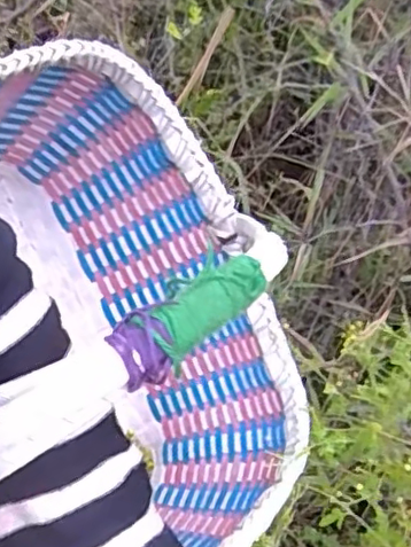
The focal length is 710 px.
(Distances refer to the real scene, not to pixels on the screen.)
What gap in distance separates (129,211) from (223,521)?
23.4 cm

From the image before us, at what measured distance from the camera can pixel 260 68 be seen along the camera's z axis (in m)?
1.668

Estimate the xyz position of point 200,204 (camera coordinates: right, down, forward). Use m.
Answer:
(-0.004, -0.047, 0.494)

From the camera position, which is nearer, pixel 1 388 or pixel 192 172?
pixel 1 388

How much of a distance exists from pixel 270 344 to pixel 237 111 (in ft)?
3.478

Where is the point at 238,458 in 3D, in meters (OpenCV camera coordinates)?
(0.024, 0.135, 0.508)

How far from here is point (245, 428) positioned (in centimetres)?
51.2

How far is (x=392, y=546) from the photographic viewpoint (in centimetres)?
44.2

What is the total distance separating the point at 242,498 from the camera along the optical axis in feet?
1.586

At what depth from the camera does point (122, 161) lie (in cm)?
51.5

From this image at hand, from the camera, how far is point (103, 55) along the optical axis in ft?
1.448

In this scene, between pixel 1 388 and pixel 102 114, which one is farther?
pixel 102 114

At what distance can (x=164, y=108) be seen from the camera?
1.523 feet

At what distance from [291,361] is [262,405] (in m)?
0.049

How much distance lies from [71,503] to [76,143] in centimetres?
29.3

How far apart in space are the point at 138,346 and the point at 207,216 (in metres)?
0.220

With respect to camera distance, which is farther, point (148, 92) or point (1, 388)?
point (148, 92)

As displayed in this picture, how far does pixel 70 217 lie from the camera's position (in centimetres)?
55.1

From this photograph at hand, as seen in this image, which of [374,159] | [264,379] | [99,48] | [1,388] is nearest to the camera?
[1,388]

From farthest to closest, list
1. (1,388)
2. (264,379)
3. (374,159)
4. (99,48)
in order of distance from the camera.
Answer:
(374,159)
(264,379)
(99,48)
(1,388)

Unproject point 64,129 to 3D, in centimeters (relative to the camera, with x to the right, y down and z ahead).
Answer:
(-10.1, -10.3, 51.1)

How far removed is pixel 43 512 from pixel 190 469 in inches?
9.52

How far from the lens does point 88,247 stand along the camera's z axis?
21.78 inches
